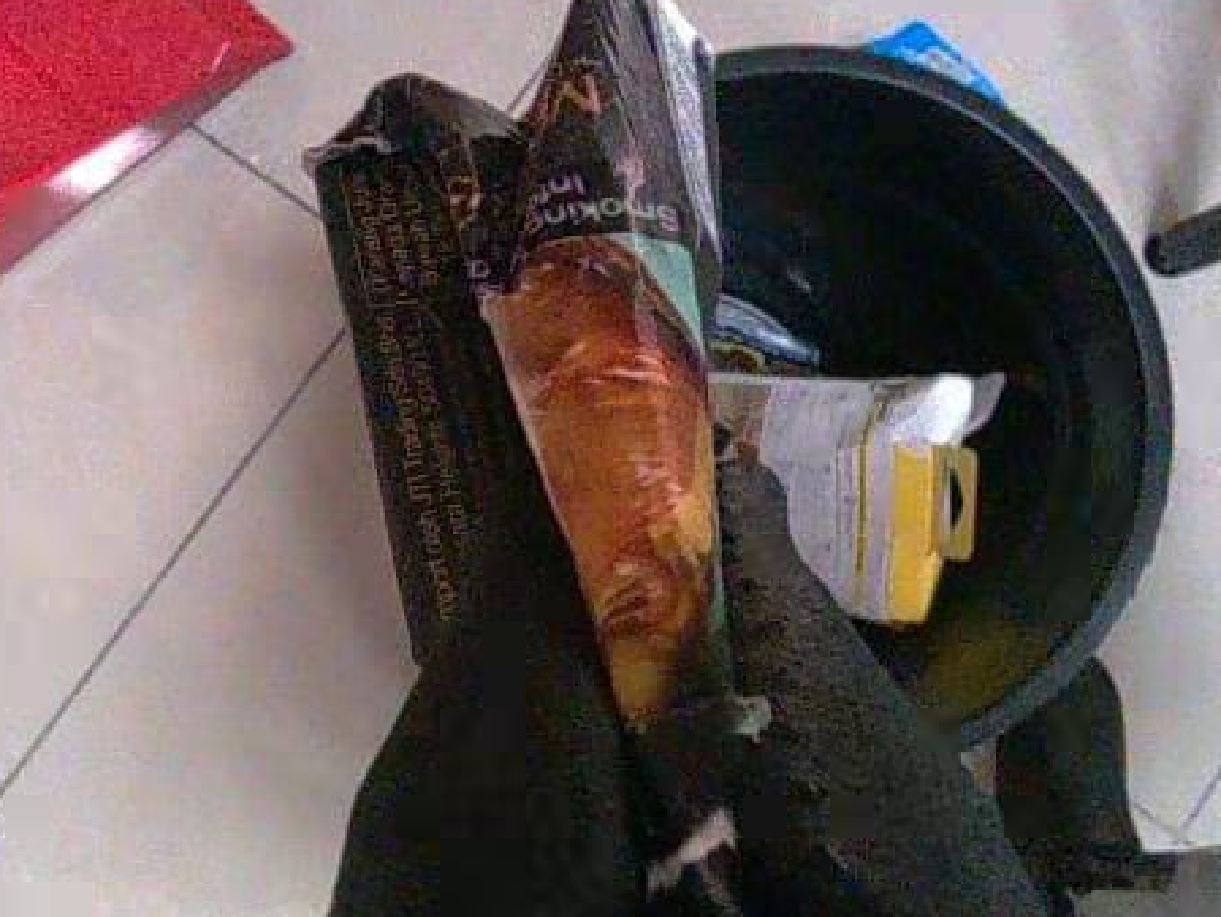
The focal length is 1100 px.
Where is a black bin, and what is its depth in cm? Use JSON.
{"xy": [910, 229], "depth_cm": 47.0}
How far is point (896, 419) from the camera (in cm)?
45.9
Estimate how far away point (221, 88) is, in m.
0.62
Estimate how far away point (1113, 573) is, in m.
0.38
